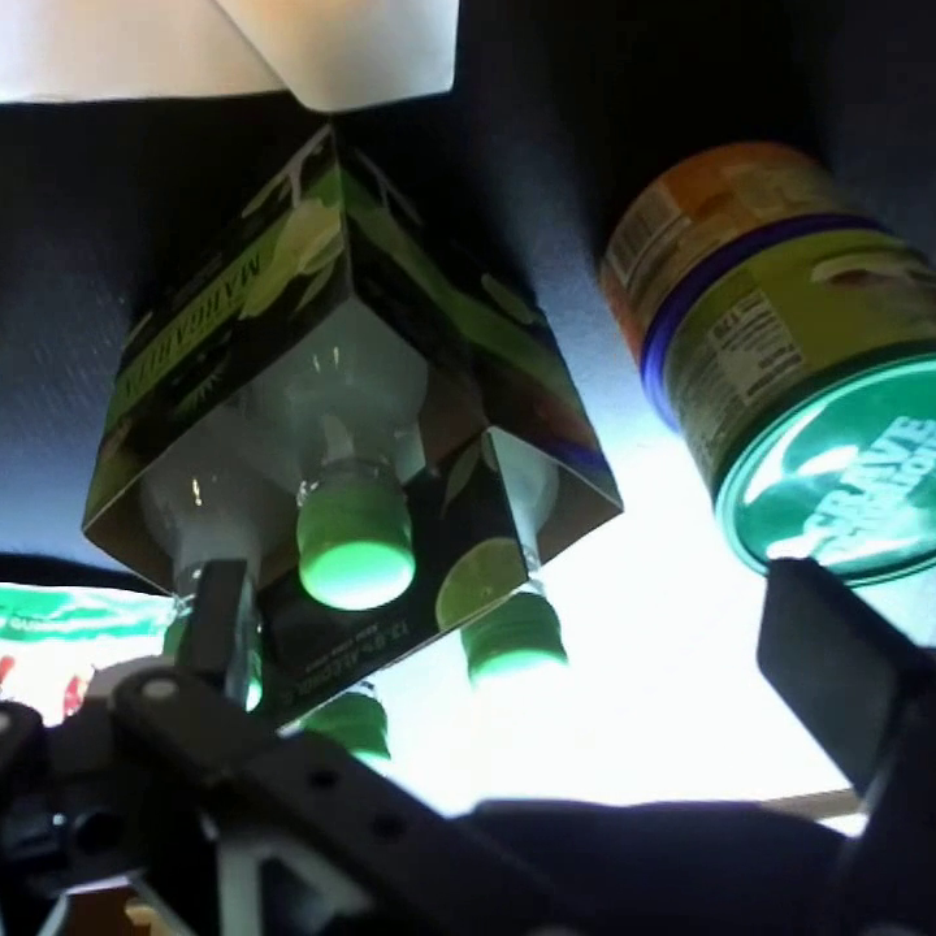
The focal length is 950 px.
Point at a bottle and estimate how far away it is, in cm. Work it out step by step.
Pixel: (339, 391)
Edges: (322, 322), (397, 596)
Apparent span = sqrt((397 - 322)^2 + (596 - 322)^2) = 284 px
Physical span ≈ 7.0 cm
Distance from the camera = focal length * physical span / apparent span = 950 * 7.0 / 284 = 23.4 cm
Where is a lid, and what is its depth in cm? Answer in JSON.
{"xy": [911, 459], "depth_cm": 24.7}
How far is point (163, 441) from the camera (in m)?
0.261
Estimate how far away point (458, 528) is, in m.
0.228
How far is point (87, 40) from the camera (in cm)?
28.4
